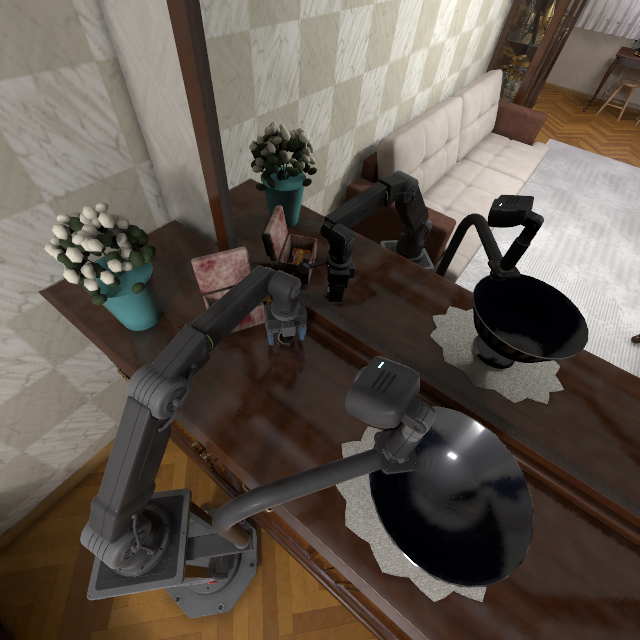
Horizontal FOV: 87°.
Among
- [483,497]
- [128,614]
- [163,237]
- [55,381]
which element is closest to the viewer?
[483,497]

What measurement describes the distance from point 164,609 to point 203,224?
1.536 m

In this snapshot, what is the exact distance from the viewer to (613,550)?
0.664 m

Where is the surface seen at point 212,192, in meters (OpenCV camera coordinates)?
(-0.276, -0.328, 0.855)

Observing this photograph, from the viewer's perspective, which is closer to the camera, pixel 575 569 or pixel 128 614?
pixel 575 569

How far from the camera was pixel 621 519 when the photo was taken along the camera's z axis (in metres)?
0.673

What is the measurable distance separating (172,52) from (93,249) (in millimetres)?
486

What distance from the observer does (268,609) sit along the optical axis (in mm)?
1376

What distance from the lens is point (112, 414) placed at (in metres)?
1.569

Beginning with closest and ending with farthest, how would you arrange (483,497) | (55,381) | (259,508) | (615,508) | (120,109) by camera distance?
(259,508)
(483,497)
(615,508)
(120,109)
(55,381)

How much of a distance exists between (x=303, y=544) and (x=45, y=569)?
3.861ft

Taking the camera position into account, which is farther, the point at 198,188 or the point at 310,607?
the point at 310,607

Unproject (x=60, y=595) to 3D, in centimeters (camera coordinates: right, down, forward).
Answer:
(-105.7, 112.2, 135.5)

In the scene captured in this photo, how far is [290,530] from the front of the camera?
3.571ft

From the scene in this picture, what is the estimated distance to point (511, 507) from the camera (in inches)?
22.27

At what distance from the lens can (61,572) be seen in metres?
1.399

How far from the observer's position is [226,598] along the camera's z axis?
1353mm

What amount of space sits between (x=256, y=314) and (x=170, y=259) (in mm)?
398

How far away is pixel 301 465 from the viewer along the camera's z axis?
2.361 feet

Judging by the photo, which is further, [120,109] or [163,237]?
[163,237]

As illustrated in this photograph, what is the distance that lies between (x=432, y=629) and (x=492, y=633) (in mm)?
105

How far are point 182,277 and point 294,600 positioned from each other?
1.398 m

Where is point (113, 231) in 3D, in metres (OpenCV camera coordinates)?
(-0.467, -0.200, 0.753)
